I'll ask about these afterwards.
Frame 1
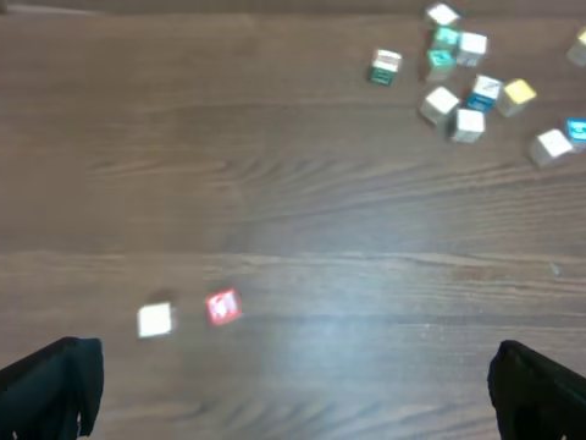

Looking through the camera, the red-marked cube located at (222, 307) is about 412 mm away.
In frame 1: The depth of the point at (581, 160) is 518 mm.
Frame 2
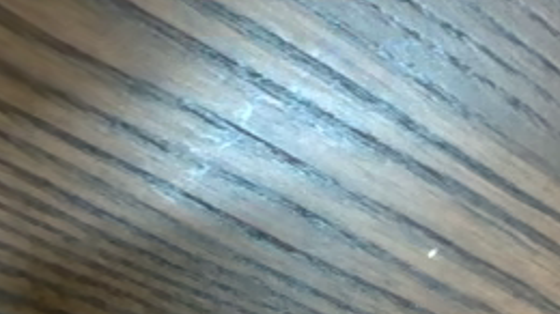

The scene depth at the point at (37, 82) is 103 mm.
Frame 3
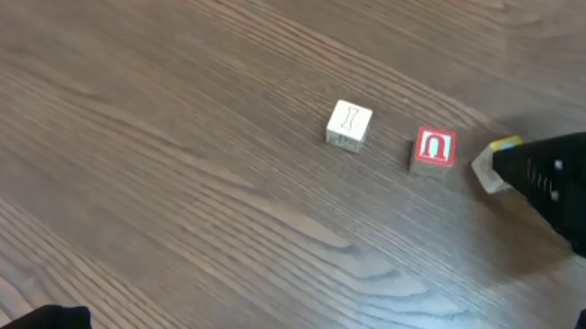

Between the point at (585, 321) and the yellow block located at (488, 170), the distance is 315 mm.
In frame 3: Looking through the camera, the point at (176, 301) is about 385 mm away.
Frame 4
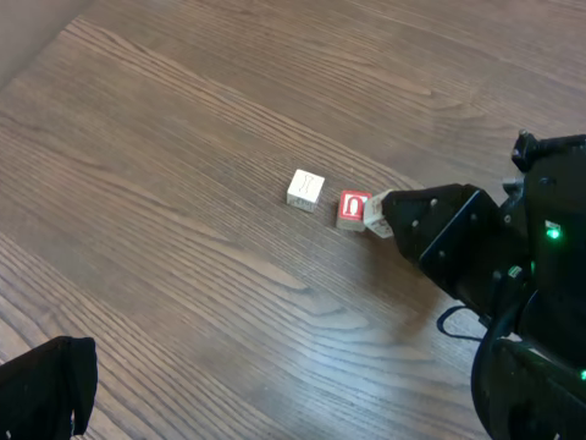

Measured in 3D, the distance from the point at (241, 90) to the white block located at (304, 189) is 169 mm.
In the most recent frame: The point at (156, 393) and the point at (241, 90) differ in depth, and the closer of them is the point at (156, 393).
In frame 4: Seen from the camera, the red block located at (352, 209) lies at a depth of 391 mm.
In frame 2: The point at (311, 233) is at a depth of 115 mm.
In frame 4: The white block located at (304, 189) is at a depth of 399 mm.
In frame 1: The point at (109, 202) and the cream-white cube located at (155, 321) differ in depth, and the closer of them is the cream-white cube located at (155, 321).
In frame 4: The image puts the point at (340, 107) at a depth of 471 mm.
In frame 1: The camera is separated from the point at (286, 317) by 441 mm.
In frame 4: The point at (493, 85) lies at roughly 485 mm from the camera.
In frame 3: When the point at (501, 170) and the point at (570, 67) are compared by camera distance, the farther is the point at (570, 67).
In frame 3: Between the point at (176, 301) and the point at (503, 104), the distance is 324 mm.
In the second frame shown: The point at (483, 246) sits 124 mm from the camera.
